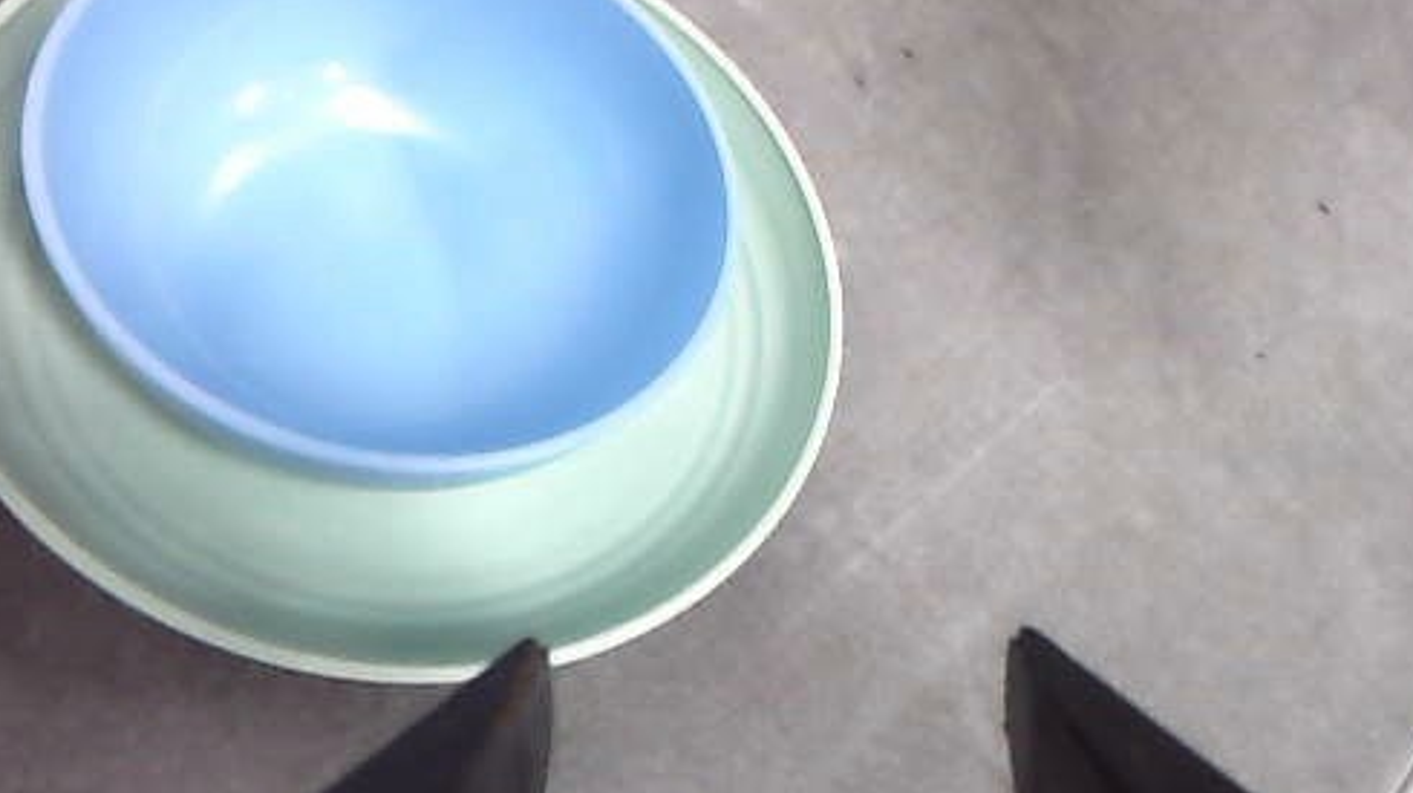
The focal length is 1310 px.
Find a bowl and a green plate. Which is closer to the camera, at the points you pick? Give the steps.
Bowl: pixel (379, 177), depth ≈ 32.1 cm
Green plate: pixel (289, 566), depth ≈ 26.6 cm
Comparison: 26.6 < 32.1
Closer: green plate
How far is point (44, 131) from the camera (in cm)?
25.1
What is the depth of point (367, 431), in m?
0.288
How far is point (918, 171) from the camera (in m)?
0.396
